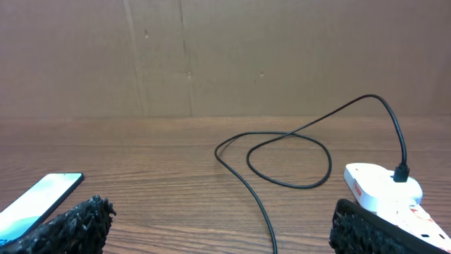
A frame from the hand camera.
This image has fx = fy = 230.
Relative to where the hand is now, is the phone at (29, 211) left or right?
Answer: left
What is the forward (approach-axis) distance from the jaw tips to the phone at (29, 211) (cm)?
Answer: 18.3
